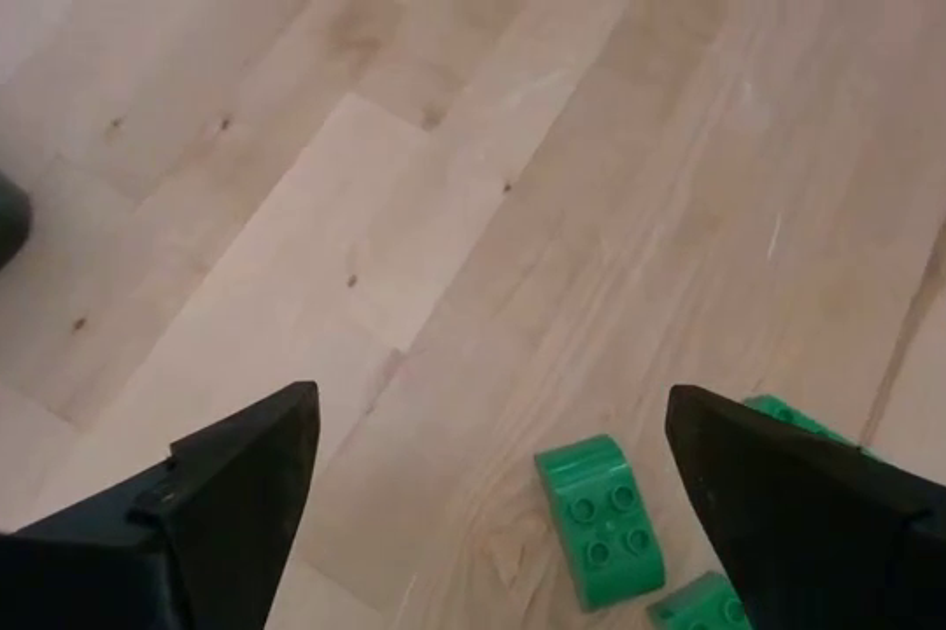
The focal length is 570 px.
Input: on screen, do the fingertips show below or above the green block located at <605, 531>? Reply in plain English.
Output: The fingertips appear above the green block located at <605, 531> in the frame.
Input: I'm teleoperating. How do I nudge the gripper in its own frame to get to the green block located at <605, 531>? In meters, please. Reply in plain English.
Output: Should be 0.05 m right, 0.09 m down and 0.08 m forward.
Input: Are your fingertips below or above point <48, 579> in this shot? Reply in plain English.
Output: In the shot, the fingertips are above point <48, 579>.
